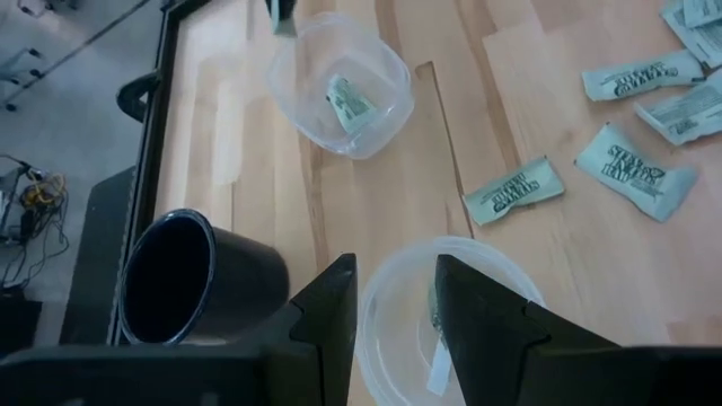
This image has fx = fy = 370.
- If the black cup tows the stray packet near (656, 186) behind it, which way is the pair heading in the image, right or left?
- Left
- Would pulling the black cup to the left bring it closer to the centre of the photo?
- No
- Would moving the stray packet near (656, 186) a bit to the left, as the camera sees it, bring it sideways closer to the green-and-white Stevia packet near (354, 108)?
- Yes
- If fog creeps into the image from the bottom edge, which of the stray packet near (656, 186) or the green-and-white Stevia packet near (354, 108) is swallowed first?
- The stray packet
